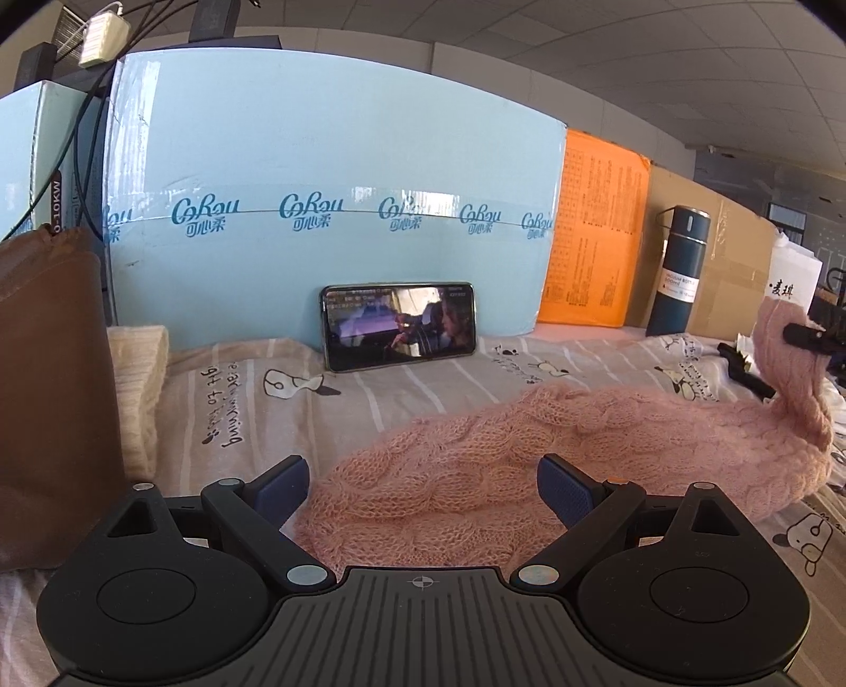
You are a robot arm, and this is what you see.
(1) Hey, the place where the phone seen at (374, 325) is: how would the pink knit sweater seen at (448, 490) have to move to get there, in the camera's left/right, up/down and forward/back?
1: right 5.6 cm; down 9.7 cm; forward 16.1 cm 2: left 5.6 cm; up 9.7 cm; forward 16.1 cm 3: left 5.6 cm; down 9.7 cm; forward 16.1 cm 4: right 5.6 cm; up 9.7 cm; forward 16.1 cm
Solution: 2: left 5.6 cm; up 9.7 cm; forward 16.1 cm
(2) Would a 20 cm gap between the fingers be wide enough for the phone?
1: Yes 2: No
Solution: 1: Yes
